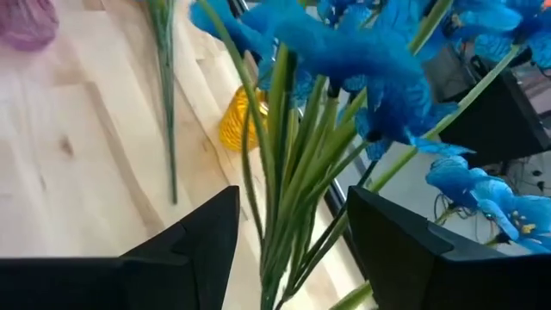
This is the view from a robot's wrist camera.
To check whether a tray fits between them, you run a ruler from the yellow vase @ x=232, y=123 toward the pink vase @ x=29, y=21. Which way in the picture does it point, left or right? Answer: left
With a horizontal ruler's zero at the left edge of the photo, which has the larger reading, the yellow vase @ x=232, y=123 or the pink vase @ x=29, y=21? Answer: the yellow vase
